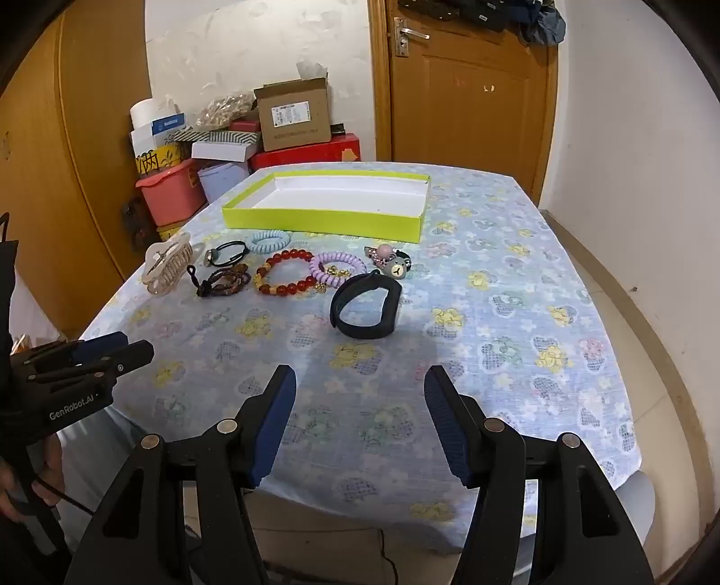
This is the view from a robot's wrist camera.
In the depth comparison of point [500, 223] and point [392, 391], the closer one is point [392, 391].
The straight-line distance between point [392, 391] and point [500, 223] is 29 cm.
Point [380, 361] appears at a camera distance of 20 cm.
